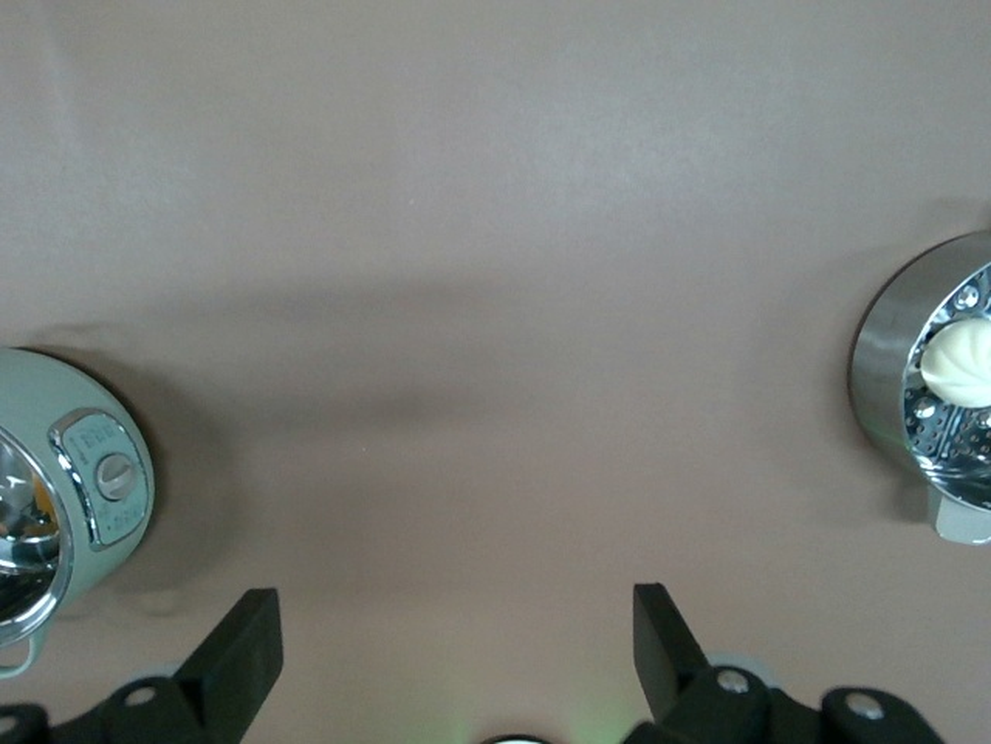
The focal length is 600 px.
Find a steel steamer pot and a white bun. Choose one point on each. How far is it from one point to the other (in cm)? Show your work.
Steel steamer pot: at (886, 374), depth ≈ 50.6 cm
White bun: at (960, 361), depth ≈ 51.7 cm
Gap in the image plane ≈ 7.3 cm
Depth gap = 51.7 - 50.6 = 1.1 cm
Distance = √(gap in the image plane² + depth gap²) = √(7.3² + 1.1²) = 7.4 cm
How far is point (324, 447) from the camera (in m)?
0.591
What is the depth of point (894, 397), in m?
0.498
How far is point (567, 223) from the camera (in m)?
0.529
